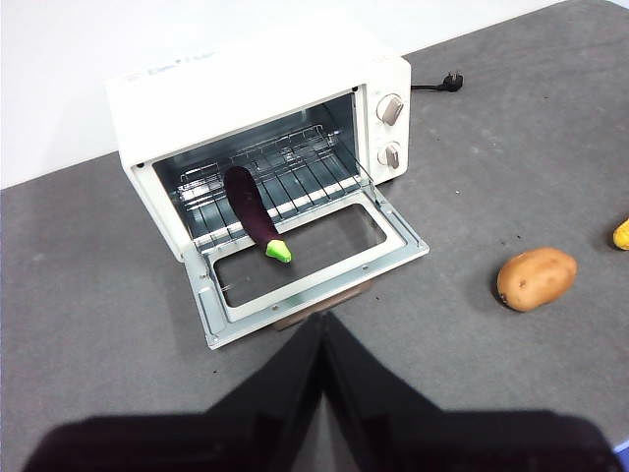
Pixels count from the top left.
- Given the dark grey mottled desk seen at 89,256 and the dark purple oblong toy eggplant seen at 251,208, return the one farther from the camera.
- Given the dark grey mottled desk seen at 89,256 and the dark purple oblong toy eggplant seen at 251,208, the farther one from the lens is the dark grey mottled desk.
